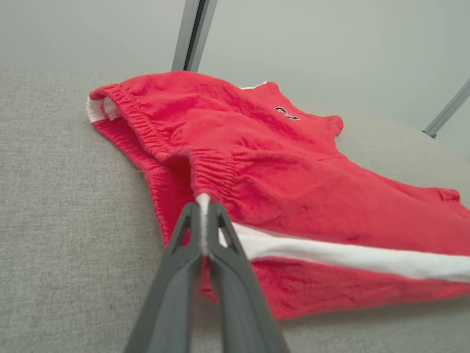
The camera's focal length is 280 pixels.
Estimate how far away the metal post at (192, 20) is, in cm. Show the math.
Physical size ≈ 6.5 cm
Endpoints: (182, 18), (210, 25)
Size in pixels = √((210 - 182)² + (25 - 18)²) = 29 px
Distance = focal length · physical size / size in pixels = 280 · 6.5 / 29 = 62.8 cm
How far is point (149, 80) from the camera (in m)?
0.243
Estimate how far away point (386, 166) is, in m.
0.342
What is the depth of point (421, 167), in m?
0.388
